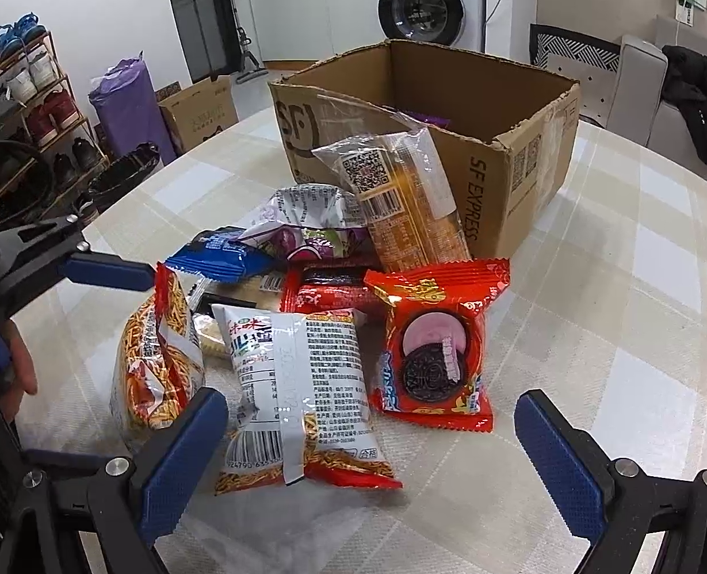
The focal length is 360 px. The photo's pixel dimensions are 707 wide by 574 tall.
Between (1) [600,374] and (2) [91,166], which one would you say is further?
(2) [91,166]

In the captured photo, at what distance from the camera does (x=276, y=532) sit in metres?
0.133

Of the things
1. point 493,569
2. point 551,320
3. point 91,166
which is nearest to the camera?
point 493,569

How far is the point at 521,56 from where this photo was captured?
1.726 meters

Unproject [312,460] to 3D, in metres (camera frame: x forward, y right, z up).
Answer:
(0.137, -0.018, -0.074)

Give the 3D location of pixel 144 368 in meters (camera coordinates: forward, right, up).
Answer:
(0.114, -0.079, -0.030)

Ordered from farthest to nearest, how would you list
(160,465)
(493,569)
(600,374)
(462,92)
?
1. (462,92)
2. (600,374)
3. (493,569)
4. (160,465)

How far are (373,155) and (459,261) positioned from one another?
0.061m

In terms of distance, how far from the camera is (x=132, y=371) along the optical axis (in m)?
0.112

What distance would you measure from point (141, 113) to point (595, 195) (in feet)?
5.536

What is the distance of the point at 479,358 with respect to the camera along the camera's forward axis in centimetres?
14.8

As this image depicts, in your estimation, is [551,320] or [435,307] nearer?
[435,307]

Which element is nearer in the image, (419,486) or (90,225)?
(419,486)

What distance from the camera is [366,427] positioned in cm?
14.2

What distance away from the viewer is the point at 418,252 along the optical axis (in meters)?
0.163

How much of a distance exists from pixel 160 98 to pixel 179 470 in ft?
6.747

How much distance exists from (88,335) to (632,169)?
58.4cm

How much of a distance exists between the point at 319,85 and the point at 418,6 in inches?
84.39

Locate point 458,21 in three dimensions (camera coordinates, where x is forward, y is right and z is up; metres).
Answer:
(1.508, 0.566, 1.501)

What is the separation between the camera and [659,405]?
0.142 meters

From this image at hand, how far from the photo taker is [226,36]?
2655mm

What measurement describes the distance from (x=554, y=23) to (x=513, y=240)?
264.8 centimetres

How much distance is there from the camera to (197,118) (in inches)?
61.53
